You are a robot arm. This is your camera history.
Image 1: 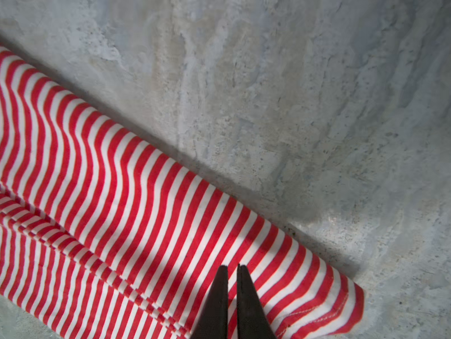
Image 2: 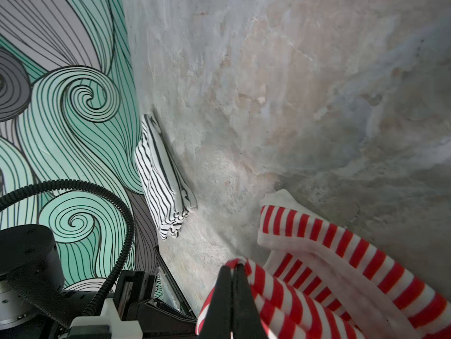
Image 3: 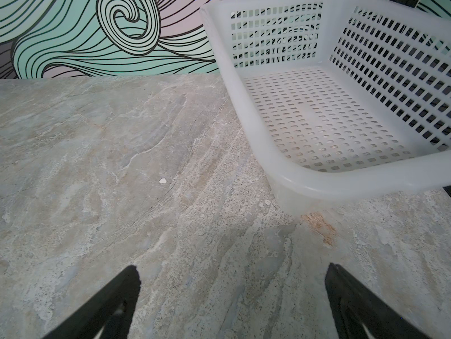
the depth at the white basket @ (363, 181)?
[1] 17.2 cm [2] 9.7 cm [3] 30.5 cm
2
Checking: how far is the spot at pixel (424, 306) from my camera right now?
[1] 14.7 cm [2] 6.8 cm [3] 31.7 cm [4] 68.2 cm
1
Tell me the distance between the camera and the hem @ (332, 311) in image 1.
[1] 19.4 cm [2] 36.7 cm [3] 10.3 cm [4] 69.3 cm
3
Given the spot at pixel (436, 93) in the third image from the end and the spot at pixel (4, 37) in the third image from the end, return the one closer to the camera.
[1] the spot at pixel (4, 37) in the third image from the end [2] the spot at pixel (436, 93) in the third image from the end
2
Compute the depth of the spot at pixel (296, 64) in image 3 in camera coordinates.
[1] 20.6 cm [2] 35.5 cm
2
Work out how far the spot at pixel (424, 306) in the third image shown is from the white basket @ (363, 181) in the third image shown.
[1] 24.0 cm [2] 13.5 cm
2
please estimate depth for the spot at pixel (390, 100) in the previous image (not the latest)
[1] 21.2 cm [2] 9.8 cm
2
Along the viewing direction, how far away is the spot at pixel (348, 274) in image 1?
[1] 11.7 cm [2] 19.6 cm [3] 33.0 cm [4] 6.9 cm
1
